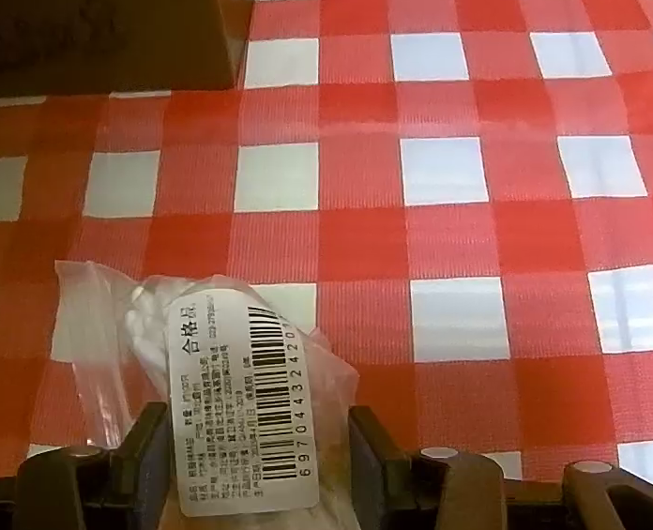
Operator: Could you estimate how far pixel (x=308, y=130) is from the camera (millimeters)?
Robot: roughly 244 mm
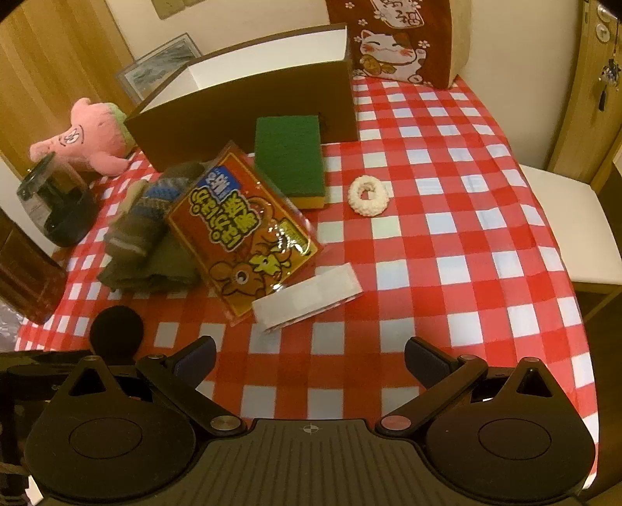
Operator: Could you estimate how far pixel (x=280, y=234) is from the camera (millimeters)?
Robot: roughly 259 mm
